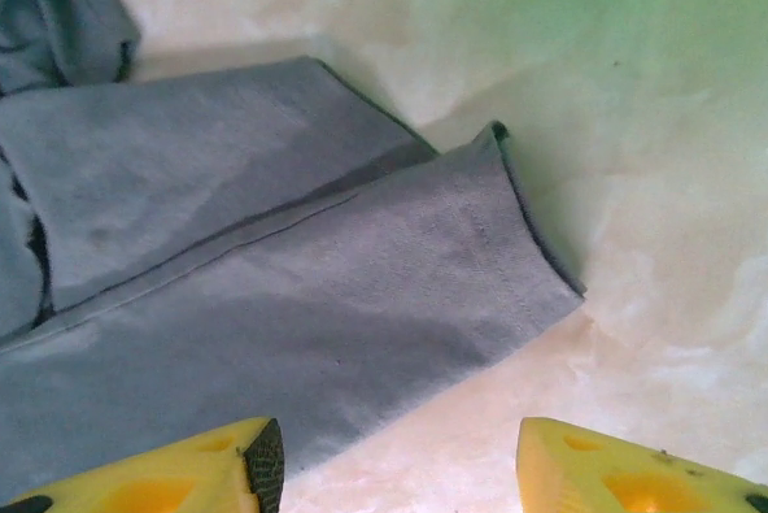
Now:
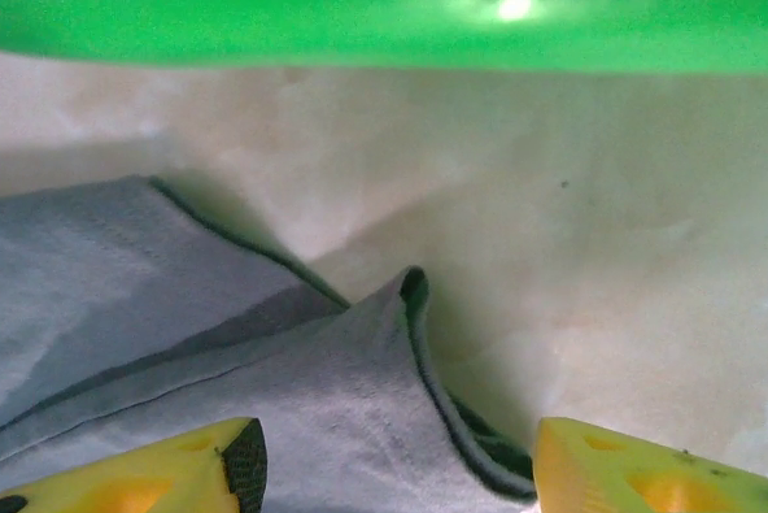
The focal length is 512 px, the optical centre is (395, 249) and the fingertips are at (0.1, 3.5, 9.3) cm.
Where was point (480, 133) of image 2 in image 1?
[555, 27]
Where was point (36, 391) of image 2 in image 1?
[194, 232]
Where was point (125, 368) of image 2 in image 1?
[265, 213]
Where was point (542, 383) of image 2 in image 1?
[592, 220]
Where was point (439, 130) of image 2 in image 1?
[525, 27]
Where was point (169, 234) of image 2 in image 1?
[322, 95]
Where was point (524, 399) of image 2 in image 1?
[578, 235]
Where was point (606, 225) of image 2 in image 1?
[646, 94]
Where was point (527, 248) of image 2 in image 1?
[586, 112]
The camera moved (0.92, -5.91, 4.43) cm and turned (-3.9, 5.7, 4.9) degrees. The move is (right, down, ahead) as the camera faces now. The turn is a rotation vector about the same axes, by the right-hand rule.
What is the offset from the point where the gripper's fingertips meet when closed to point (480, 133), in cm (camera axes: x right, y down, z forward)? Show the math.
Match in image 1: (555, 27)
Lens distortion: small
With the camera's turn undone = (555, 27) rotated by (3.9, -5.7, -4.9) degrees = (484, -21)
Parallax in y = -21 - 133 = -154 px
Pixels from centre = -21 - 249 = -270 px
Depth = (focal length · move down - pixels from centre · move ahead) / parallax = (512 · (-5.91) - (-270) · 4.43) / (-154) = (-3025.92 - (-1196.1)) / (-154) = -1829.82 / (-154) = 11.9 cm
Right of the camera = (x - centre x) · depth / focal length = (480 - 395) · 11.9 / 512 = 2.0 cm
Down from the camera = (y - centre y) · depth / focal length = (133 - 249) · 11.9 / 512 = -2.7 cm
From the fingertips = (right, down, depth) - fingertips = (2.0, -2.7, 11.9) - (0.1, 3.5, 9.3) = (1.9, -6.2, 2.6) cm
Would the fingertips close on that exact spot? no
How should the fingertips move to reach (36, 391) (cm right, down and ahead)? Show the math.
Match in image 1: (194, 232)
Lens distortion: small
With the camera's turn undone = (194, 232) rotated by (3.9, -5.7, -4.9) degrees = (130, 216)
Parallax in y = 216 - 391 = -175 px
Pixels from centre = 216 - 249 = -33 px
Depth = (focal length · move down - pixels from centre · move ahead) / parallax = (512 · (-5.91) - (-33) · 4.43) / (-175) = (-3025.92 - (-146.19)) / (-175) = -2879.73 / (-175) = 16.5 cm
Right of the camera = (x - centre x) · depth / focal length = (36 - 395) · 16.5 / 512 = -11.6 cm
Down from the camera = (y - centre y) · depth / focal length = (391 - 249) · 16.5 / 512 = 4.6 cm
From the fingertips = (right, down, depth) - fingertips = (-11.6, 4.6, 16.5) - (0.1, 3.5, 9.3) = (-11.7, 1.1, 7.2) cm
Would the fingertips close on that exact spot? no
